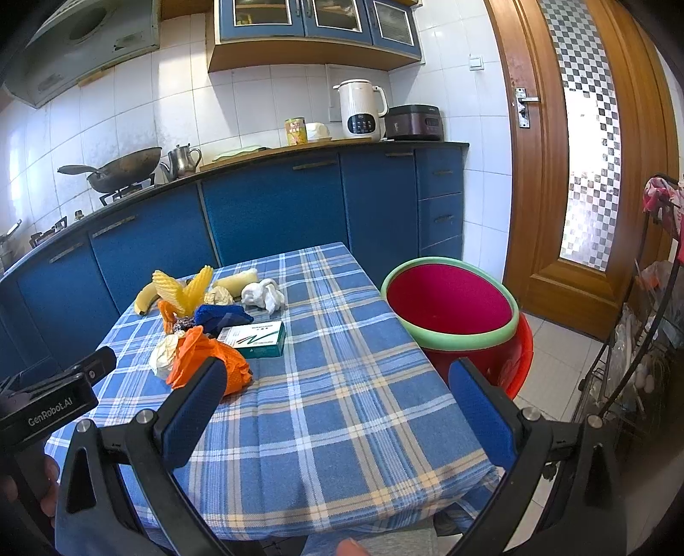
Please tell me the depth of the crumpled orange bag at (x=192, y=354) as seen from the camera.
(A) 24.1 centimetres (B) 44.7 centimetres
(A)
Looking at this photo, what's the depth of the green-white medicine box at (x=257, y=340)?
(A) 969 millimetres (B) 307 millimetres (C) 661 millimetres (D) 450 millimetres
(B)
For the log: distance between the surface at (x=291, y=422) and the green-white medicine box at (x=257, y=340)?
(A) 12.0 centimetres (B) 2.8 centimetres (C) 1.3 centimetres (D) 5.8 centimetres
(A)
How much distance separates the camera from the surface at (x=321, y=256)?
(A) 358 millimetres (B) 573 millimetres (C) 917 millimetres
(B)
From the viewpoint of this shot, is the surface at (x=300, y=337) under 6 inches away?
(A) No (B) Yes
(A)
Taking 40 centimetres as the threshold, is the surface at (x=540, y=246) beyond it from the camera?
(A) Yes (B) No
(A)
